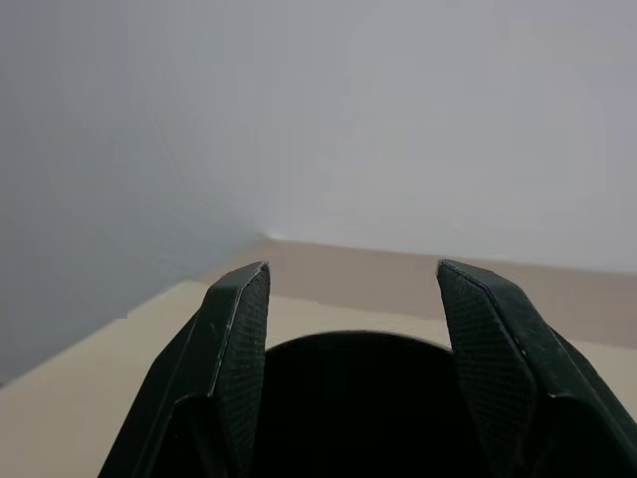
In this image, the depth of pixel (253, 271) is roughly 89 millimeters.
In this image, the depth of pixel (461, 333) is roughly 87 millimeters.
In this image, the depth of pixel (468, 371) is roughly 82 millimeters.
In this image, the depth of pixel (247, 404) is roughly 72 millimeters.
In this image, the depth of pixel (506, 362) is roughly 64 millimeters.
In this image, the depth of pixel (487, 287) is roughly 75 millimeters.
